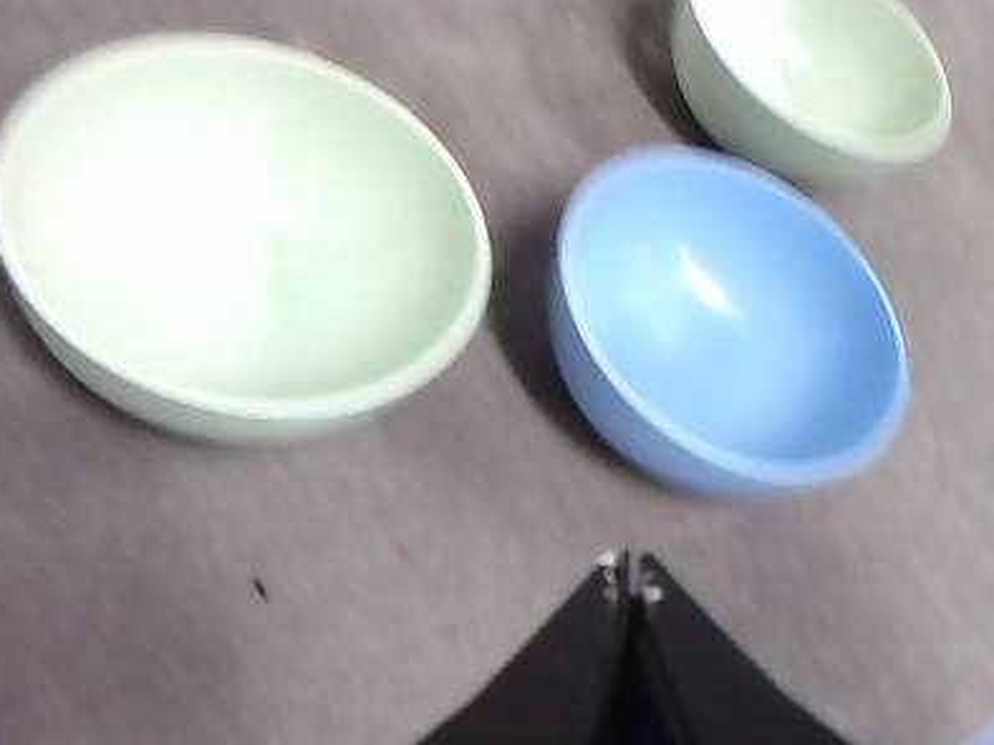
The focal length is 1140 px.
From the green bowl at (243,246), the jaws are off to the right as seen in the photo.
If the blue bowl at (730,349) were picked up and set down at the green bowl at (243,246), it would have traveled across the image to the left.
